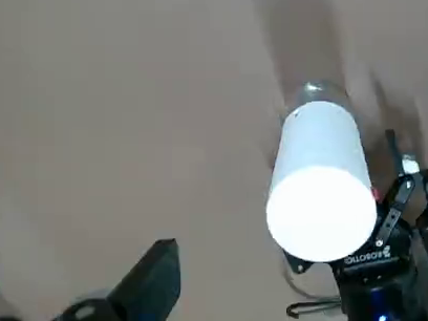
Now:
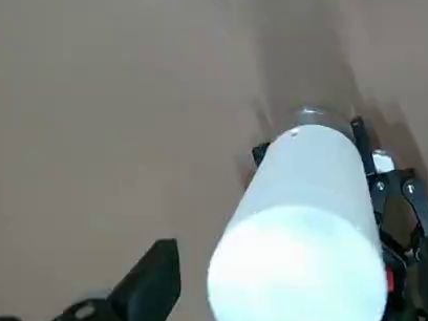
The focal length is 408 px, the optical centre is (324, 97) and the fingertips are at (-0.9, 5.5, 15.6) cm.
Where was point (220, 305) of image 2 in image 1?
[278, 237]
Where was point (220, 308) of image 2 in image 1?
[279, 239]
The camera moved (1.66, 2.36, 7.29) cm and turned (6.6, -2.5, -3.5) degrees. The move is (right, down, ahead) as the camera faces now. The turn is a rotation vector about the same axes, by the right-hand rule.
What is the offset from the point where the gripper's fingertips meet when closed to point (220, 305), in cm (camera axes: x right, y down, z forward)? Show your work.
Same point in image 1: (278, 237)
Lens distortion: small
Without the rotation = (278, 237) rotated by (-6.6, 2.5, 3.5) degrees = (284, 288)
Parallax in x = 284 - 220 = 64 px
Pixels from centre = 284 - 324 = -40 px
Depth = (focal length * move right - pixels from centre * move ahead) / parallax = (408 * 1.66 - (-40) * 7.29) / 64 = (677.28 - (-291.6)) / 64 = 968.88 / 64 = 15.1 cm
Right of the camera = (x - centre x) * depth / focal length = (220 - 324) * 15.1 / 408 = -3.8 cm
Down from the camera = (y - centre y) * depth / focal length = (305 - 97) * 15.1 / 408 = 7.7 cm
Offset = (right, down, depth) - fingertips = (-3.8, 7.7, 15.1) - (-0.9, 5.5, 15.6) = (-2.9, 2.2, -0.5) cm
Between the fingers? no
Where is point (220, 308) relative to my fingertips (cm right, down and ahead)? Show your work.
Same point in image 1: (279, 239)
Lens distortion: small
Without the rotation = (279, 239) rotated by (-6.6, 2.5, 3.5) degrees = (285, 291)
Parallax in x = 285 - 220 = 65 px
Pixels from centre = 285 - 324 = -39 px
Depth = (focal length * move right - pixels from centre * move ahead) / parallax = (408 * 1.66 - (-39) * 7.29) / 65 = (677.28 - (-284.31)) / 65 = 961.59 / 65 = 14.8 cm
Right of the camera = (x - centre x) * depth / focal length = (220 - 324) * 14.8 / 408 = -3.8 cm
Down from the camera = (y - centre y) * depth / focal length = (308 - 97) * 14.8 / 408 = 7.7 cm
Offset = (right, down, depth) - fingertips = (-3.8, 7.7, 14.8) - (-0.9, 5.5, 15.6) = (-2.9, 2.2, -0.8) cm
Between the fingers? no
